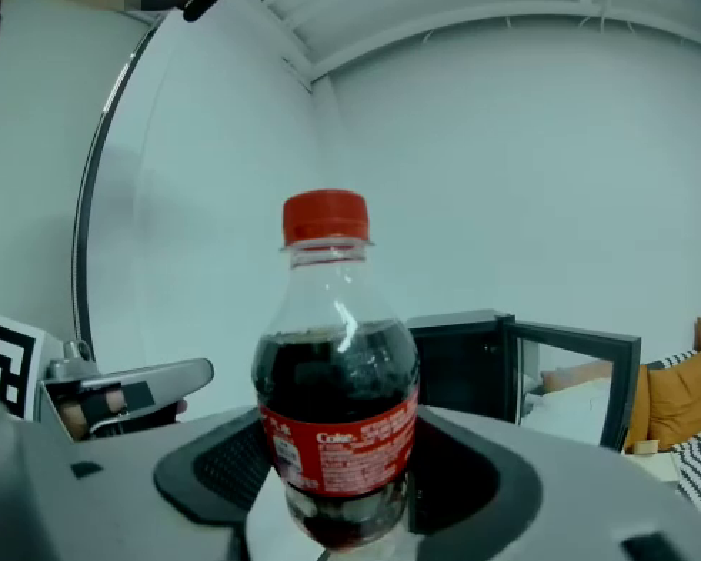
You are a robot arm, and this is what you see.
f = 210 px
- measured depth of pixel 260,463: 0.08 m
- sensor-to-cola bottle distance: 0.07 m
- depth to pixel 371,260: 1.14 m
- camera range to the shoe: can't see any shoe
